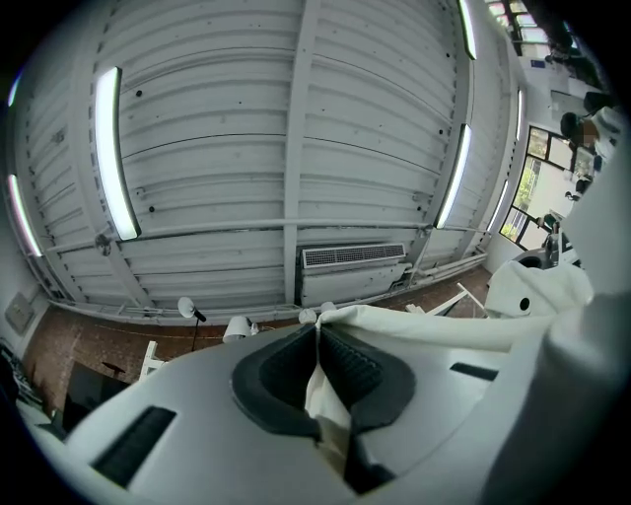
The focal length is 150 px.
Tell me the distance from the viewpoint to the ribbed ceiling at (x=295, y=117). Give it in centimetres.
75.9 centimetres
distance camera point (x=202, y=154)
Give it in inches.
32.7 inches
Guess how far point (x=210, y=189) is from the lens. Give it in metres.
0.994 metres
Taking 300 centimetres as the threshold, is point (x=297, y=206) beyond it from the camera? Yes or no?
no
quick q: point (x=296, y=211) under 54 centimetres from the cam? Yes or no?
no
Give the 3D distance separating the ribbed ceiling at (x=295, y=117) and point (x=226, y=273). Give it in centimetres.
155.0 centimetres
